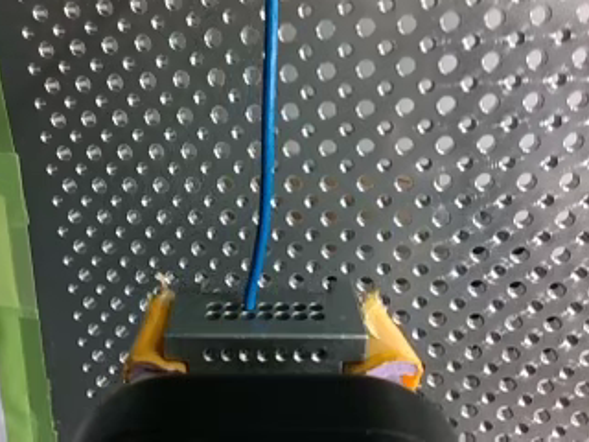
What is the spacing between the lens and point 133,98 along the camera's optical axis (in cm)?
31.7

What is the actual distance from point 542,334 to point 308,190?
5.99 inches

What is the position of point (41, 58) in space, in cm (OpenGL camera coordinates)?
(-14.6, 9.4, -31.5)

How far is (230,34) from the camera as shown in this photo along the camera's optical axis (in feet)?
0.968

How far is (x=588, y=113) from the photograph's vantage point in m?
0.280

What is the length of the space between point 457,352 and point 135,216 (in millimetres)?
209

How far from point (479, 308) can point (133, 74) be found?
0.235 m

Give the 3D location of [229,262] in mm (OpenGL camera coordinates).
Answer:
(-40, -25, -334)

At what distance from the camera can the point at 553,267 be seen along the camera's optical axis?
30.5cm

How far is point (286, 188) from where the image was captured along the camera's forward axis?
31.6cm

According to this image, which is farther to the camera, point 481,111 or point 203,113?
point 203,113

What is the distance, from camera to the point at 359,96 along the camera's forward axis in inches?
11.58

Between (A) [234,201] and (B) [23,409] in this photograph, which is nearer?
(A) [234,201]

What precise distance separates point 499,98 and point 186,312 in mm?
225

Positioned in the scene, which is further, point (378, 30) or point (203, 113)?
point (203, 113)

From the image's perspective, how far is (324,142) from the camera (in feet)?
1.002

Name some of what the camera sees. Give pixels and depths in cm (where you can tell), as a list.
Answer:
- dark grey connector (265, 334): 10.7 cm
- blue cable (267, 146)

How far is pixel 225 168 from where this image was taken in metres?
0.317
